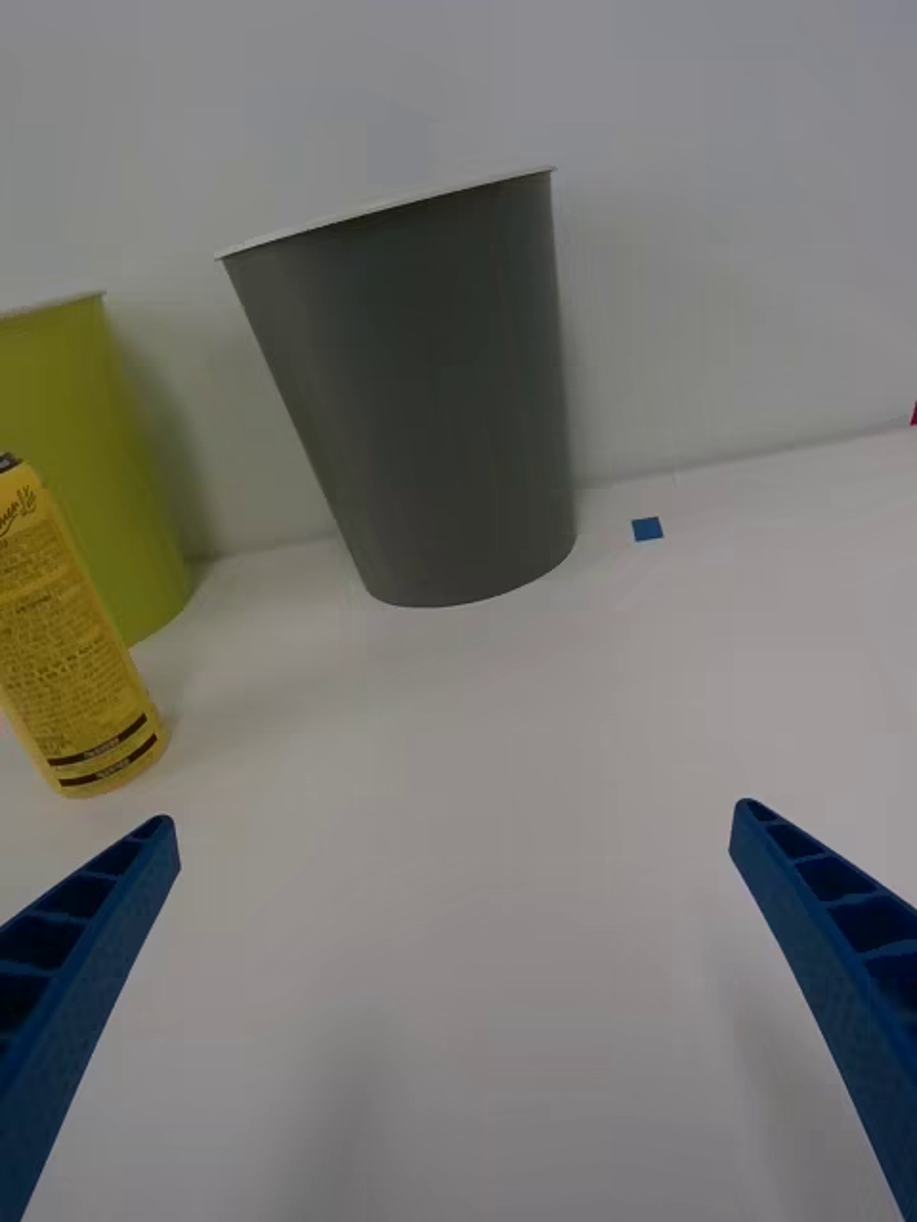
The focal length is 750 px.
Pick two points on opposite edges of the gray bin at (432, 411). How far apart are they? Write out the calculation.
Physical span ≈ 17.1 cm
Edges: (302, 443), (562, 349)
Apparent span = sqrt((562 - 302)^2 + (443 - 349)^2) = 276 px
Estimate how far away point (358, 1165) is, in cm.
19.9
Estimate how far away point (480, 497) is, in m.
0.451
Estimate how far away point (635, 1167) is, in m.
0.185
